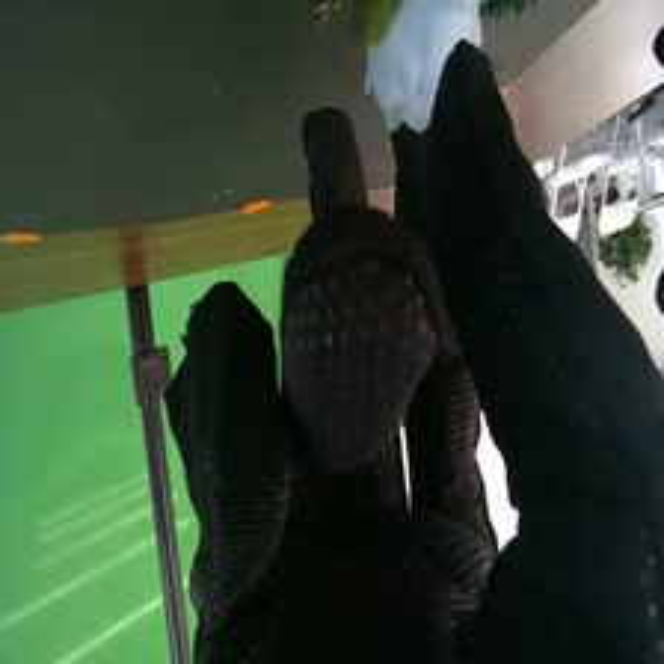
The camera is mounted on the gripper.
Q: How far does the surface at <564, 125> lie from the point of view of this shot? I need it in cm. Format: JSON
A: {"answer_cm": 32.7}
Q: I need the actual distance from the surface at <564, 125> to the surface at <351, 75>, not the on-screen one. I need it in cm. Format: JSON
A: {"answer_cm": 26.8}
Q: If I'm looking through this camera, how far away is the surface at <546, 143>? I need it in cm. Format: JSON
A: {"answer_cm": 35.8}
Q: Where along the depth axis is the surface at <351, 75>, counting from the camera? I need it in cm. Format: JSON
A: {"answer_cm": 17.5}
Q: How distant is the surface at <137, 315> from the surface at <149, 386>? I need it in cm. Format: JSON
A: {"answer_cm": 4.5}
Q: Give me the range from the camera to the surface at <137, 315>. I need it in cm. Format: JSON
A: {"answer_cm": 35.7}
